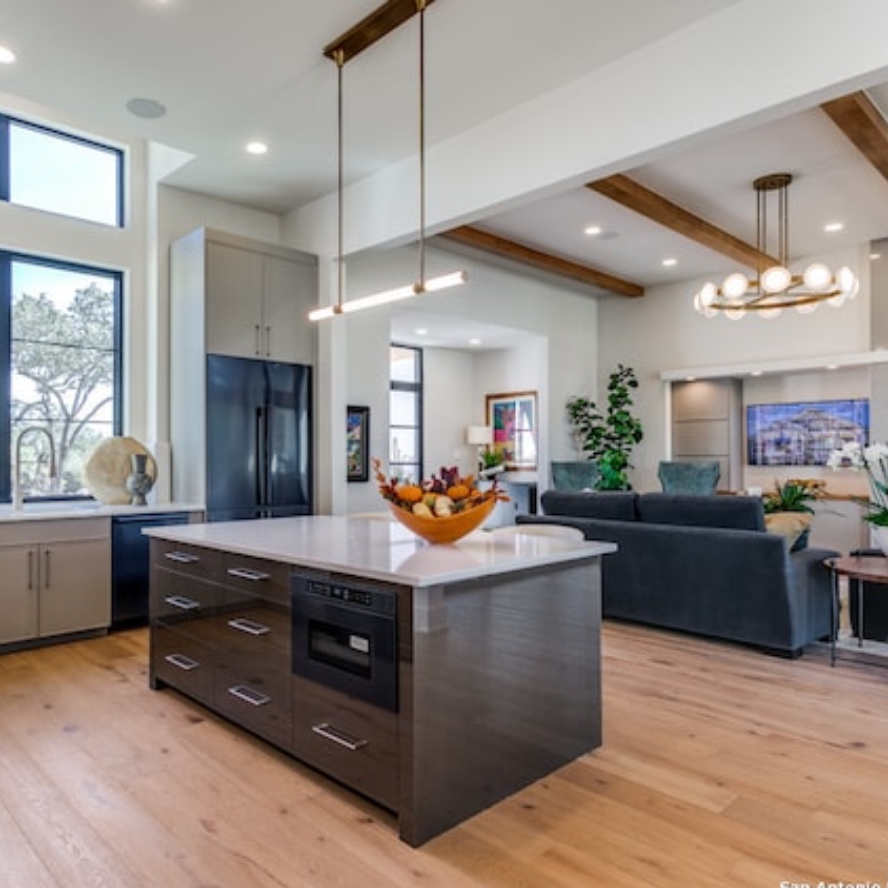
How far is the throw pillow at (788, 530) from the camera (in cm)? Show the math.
Opposite edges: (763, 520), (812, 520)
Actual size ≈ 30.4 cm
Size in the image = 812 - 763 = 49 px
Focal length ≈ 680 px
Distance = focal length · actual size / size in the image = 680 · 30.4 / 49 = 421.9 cm
